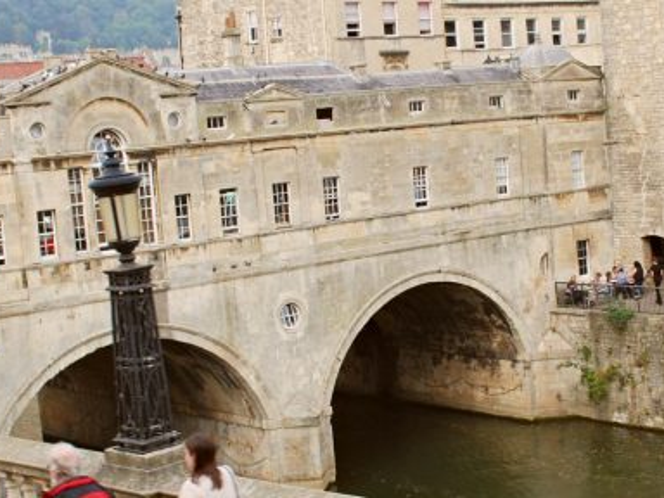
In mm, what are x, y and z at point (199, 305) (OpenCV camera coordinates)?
(-2610, 1111, 34129)

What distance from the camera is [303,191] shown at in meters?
36.6

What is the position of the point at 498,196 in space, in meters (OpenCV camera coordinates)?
(3.99, -1.26, 41.03)

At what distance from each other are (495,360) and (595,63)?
59.5 ft

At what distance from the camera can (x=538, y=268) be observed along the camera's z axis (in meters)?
41.7

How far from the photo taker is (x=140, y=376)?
12611 mm

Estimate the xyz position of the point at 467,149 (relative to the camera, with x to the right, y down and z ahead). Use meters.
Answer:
(3.18, -2.33, 40.25)

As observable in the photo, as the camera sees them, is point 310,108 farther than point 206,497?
Yes

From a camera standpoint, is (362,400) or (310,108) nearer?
(310,108)

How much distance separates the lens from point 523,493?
3528cm

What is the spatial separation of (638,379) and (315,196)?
30.1 feet

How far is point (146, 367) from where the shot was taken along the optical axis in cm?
1261

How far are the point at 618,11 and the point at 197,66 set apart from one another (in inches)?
746

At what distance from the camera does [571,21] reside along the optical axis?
56732mm

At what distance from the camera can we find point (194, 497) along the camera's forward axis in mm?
10643

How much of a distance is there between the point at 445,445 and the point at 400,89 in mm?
8413

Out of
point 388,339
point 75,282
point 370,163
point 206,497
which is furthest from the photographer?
point 388,339

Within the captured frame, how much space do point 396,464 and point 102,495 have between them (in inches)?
1097

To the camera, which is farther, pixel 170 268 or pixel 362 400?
pixel 362 400

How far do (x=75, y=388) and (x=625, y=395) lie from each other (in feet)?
42.8

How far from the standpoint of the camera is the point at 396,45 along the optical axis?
168ft

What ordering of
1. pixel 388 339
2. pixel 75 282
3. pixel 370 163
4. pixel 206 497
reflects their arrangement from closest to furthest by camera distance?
pixel 206 497, pixel 75 282, pixel 370 163, pixel 388 339

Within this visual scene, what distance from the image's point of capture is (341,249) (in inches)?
1457
